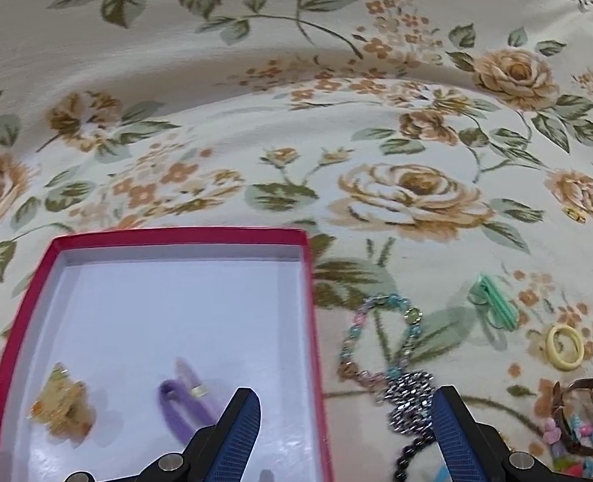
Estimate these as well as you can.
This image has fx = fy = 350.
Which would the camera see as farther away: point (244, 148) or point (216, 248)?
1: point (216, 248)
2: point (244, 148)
2
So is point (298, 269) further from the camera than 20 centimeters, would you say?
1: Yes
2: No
1
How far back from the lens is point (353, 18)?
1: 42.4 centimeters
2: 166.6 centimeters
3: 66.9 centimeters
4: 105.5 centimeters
1
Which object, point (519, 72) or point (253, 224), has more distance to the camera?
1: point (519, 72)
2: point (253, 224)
1
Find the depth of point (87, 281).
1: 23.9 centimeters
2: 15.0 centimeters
1
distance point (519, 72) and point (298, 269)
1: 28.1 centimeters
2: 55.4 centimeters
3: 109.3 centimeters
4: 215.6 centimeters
2
